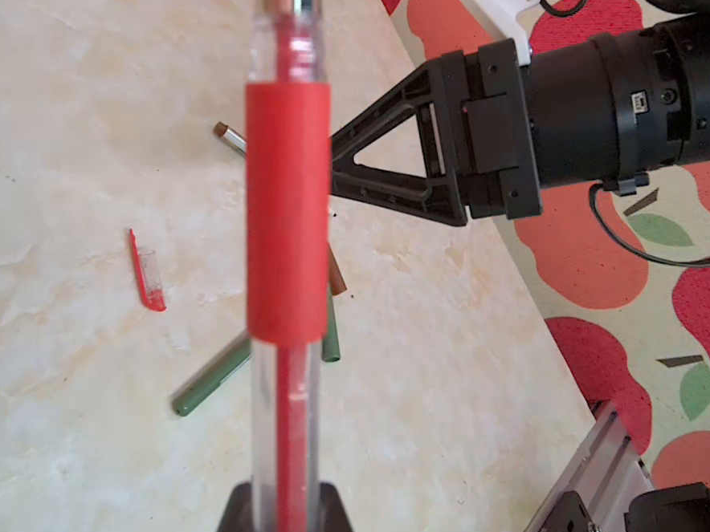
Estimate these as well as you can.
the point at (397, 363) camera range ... 48 cm
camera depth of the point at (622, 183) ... 24 cm
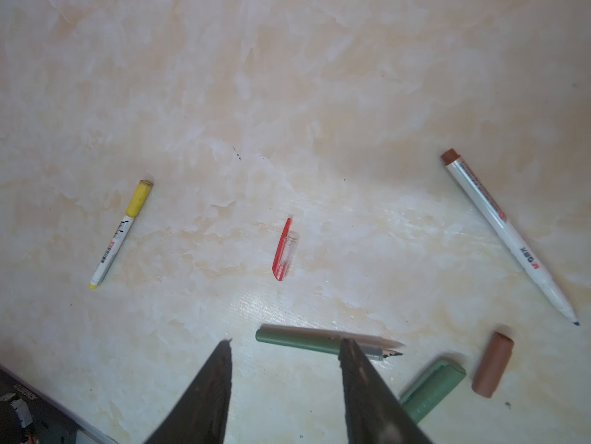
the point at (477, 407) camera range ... 20 cm
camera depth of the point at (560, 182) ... 17 cm
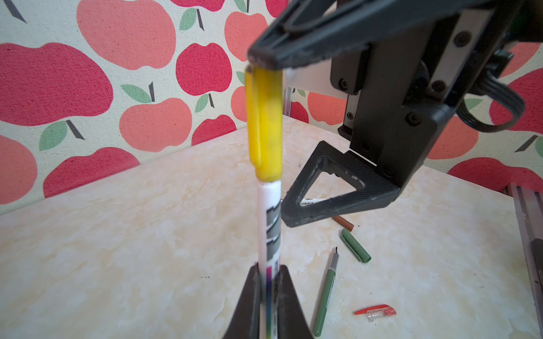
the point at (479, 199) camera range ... 43 cm
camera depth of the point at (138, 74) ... 46 cm
